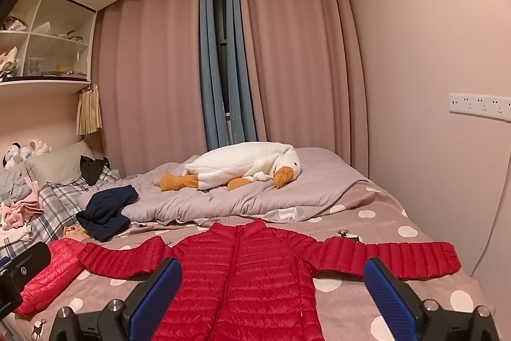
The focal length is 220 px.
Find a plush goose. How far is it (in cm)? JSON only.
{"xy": [234, 166], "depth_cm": 101.9}
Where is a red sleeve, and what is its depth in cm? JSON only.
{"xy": [418, 260], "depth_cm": 45.3}
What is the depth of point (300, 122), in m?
1.588
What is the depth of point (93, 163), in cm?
124.0
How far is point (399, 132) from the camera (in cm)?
121.8
